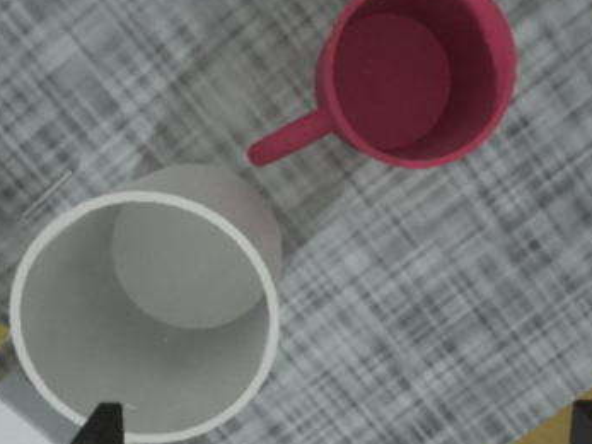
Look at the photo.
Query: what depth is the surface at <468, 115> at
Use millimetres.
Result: About 232 millimetres
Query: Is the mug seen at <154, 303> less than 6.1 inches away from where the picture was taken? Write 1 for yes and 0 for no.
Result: 0
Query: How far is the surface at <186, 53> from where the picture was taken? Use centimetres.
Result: About 27.1 centimetres
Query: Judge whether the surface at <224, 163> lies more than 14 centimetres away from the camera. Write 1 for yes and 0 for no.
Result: 1
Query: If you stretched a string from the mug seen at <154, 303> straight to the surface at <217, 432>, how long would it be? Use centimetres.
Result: About 8.0 centimetres
